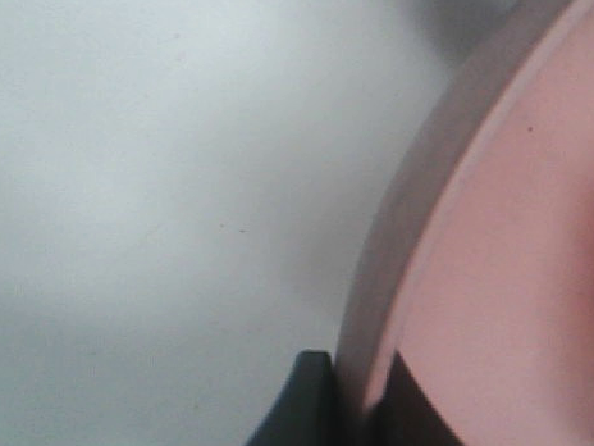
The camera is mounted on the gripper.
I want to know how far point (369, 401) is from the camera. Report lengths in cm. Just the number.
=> 9.5
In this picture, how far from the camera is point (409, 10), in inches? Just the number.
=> 8.3
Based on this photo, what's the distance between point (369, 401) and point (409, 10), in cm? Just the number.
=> 15.3
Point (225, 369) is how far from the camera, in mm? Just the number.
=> 220
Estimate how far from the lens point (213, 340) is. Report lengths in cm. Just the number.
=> 21.5
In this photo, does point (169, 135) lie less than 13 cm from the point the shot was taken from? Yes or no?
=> No
